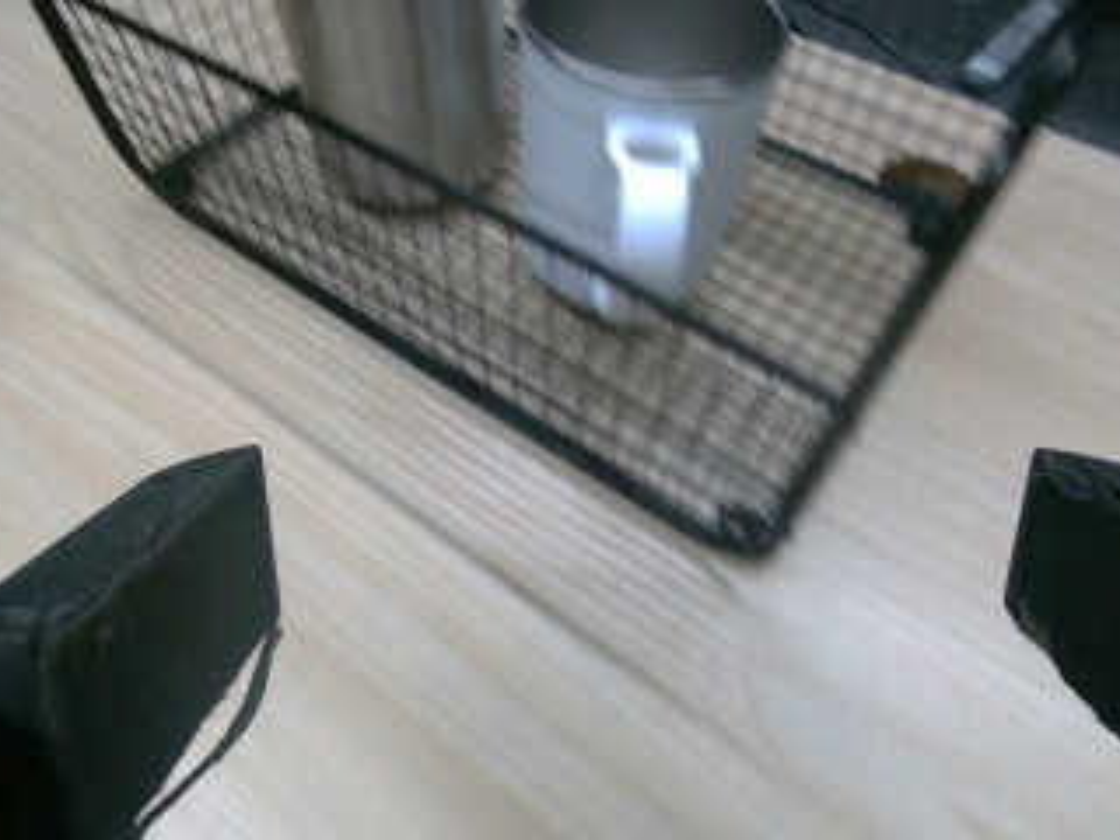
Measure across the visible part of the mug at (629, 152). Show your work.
Physical span ≈ 7.5 cm
Edges: (523, 152), (750, 152)
Apparent span = 750 - 523 = 227 px
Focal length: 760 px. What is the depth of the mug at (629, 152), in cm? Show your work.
Depth = focal length * physical span / apparent span = 760 * 7.5 / 227 = 25.1 cm
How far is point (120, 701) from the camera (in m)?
0.061
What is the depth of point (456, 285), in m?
0.321
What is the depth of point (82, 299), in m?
0.315
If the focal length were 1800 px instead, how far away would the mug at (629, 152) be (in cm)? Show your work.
Depth = focal length * physical span / apparent span = 1800 * 7.5 / 227 = 59.5 cm
